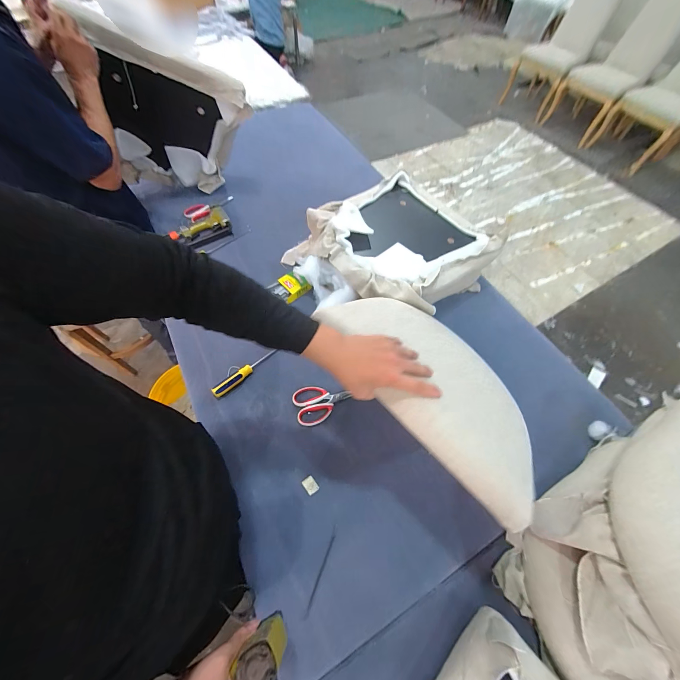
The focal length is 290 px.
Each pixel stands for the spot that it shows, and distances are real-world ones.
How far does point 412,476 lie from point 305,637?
0.360 metres

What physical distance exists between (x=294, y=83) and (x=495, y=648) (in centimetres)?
277.8

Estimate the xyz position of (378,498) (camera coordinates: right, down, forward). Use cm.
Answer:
(8.8, 35.7, 66.6)

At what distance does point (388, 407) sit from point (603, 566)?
1.489ft

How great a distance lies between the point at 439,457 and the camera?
461 mm

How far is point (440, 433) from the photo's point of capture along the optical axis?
0.456 m

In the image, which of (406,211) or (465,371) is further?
(406,211)

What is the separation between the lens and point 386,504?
660mm

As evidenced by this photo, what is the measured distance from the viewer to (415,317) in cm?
72.2

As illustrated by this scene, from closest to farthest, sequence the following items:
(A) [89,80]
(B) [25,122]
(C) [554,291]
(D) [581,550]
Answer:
1. (D) [581,550]
2. (B) [25,122]
3. (A) [89,80]
4. (C) [554,291]

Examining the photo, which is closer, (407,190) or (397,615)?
(397,615)

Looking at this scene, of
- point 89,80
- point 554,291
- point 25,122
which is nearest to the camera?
point 25,122

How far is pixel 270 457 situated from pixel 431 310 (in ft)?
1.845

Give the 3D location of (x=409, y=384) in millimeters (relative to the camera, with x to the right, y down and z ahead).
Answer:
(107, 69, 454)

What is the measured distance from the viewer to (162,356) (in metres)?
1.692

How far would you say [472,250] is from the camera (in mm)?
870

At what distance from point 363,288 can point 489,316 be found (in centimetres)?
44.8

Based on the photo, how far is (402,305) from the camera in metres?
0.752

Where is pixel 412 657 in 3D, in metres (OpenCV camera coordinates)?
(0.129, 0.562, 0.521)

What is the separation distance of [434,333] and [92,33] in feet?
3.806

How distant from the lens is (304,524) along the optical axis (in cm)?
63.7

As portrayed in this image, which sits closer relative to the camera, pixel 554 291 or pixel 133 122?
pixel 133 122

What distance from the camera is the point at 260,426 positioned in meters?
0.733
